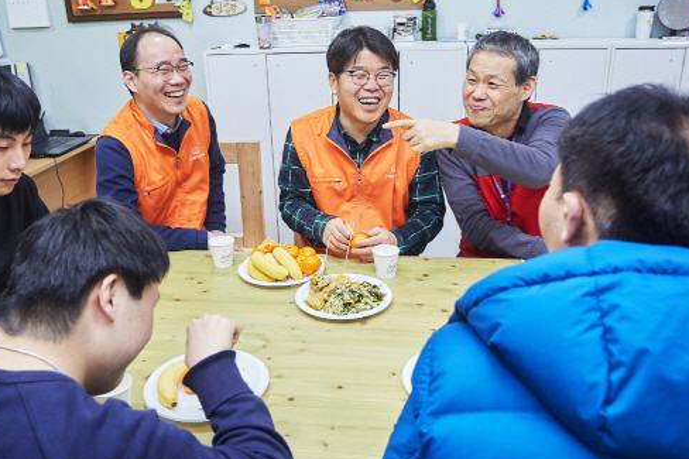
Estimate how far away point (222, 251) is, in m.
1.743
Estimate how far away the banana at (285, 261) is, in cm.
164.9
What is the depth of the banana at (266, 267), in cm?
163.9
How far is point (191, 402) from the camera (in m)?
1.134
